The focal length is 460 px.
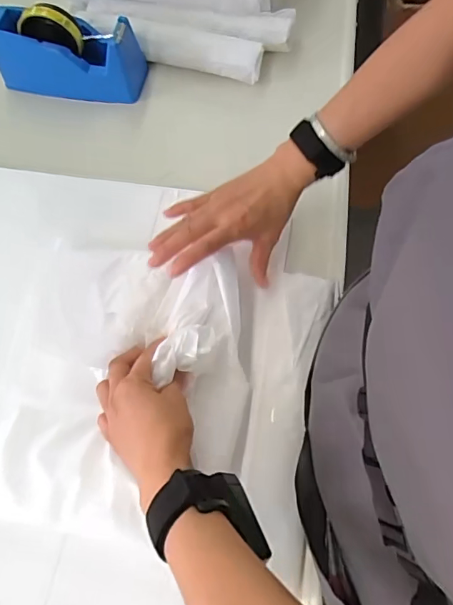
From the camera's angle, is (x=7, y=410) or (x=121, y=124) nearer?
(x=7, y=410)

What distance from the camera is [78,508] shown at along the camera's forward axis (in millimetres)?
412

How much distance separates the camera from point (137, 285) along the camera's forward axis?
0.475 metres

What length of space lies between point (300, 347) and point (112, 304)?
7.69 inches

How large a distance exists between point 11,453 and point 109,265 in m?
0.205

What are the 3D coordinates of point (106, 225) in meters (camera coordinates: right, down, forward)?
(-0.138, -0.089, 0.516)

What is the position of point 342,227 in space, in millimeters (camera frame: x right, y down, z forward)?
(124, -81, 500)

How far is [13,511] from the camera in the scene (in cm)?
42.0

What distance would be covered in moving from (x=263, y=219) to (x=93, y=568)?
13.39 inches

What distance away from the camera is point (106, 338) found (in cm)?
46.2

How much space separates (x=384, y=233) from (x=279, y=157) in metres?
0.217

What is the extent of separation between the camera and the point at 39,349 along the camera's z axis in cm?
47.2

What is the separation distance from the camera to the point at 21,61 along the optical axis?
0.549m

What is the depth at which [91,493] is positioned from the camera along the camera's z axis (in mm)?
416

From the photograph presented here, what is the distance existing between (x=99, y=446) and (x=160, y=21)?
1.717 ft

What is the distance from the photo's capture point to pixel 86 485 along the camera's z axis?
421 mm

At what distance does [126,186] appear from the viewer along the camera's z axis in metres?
0.540

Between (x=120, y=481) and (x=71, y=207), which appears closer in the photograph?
(x=120, y=481)

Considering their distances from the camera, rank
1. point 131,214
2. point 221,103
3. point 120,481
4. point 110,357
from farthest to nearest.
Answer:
1. point 221,103
2. point 131,214
3. point 110,357
4. point 120,481

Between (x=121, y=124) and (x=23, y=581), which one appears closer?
(x=23, y=581)

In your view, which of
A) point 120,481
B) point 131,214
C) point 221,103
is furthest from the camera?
point 221,103

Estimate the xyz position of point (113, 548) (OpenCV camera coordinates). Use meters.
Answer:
(-0.096, 0.205, 0.405)

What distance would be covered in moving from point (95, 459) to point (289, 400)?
0.617 ft
